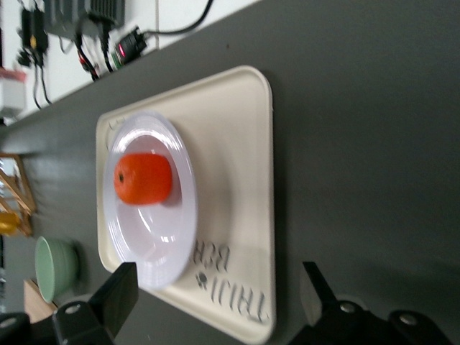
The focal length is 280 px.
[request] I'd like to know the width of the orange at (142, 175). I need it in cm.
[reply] about 6.9 cm
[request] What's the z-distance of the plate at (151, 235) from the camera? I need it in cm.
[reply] about 40.0 cm
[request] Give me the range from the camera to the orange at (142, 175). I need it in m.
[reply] about 0.326 m
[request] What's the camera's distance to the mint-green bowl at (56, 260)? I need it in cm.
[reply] about 56.4 cm
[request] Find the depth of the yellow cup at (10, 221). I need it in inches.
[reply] about 33.6 in
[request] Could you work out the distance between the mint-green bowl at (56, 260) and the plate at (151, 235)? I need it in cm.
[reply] about 30.7 cm
